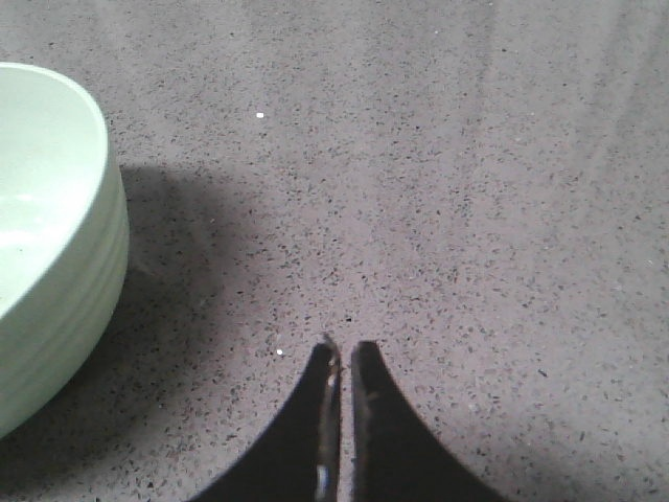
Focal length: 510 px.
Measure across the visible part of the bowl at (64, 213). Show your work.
Actual span ≈ 13.3 cm
Edges: (64, 76), (64, 384)
Apparent span = 384 − 76 = 308 px
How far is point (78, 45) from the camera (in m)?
0.462
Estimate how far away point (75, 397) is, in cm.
23.7
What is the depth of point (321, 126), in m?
0.355
